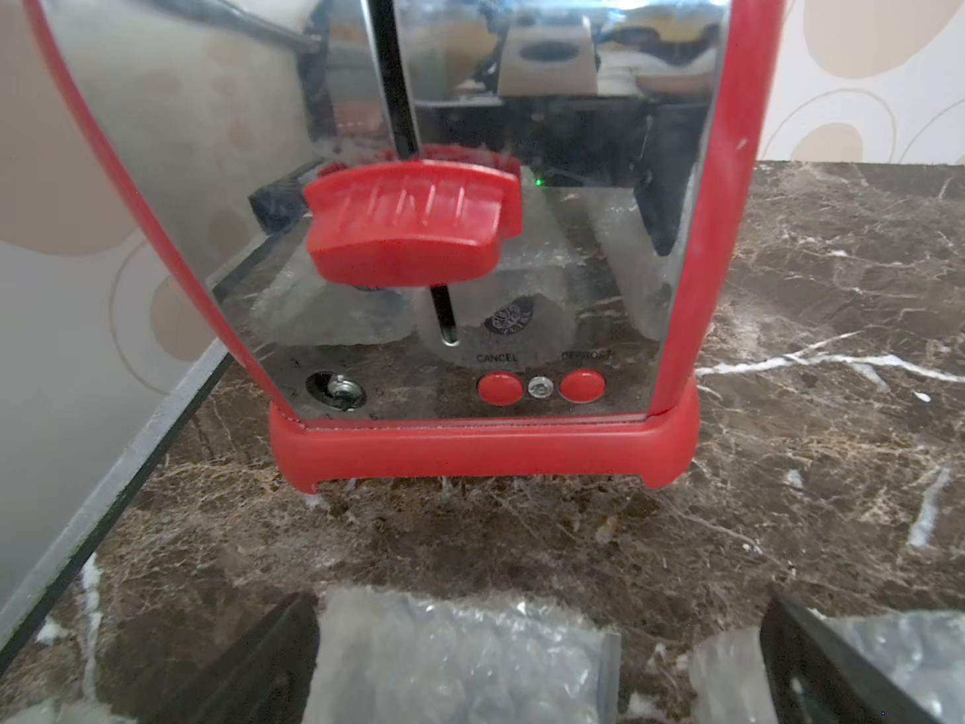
The left/right displacement of the bubble wrap at (441, 682) relative to the tool tip is 3.4 cm to the left.
To face the bubble wrap at (441, 682) head-on, the arm should shift in its camera frame down.
From the fingertips, the distance to the red toaster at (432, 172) comes to 9.3 cm.
The gripper's remaining advance to be level with the bubble wrap at (441, 682) is 2.8 cm.
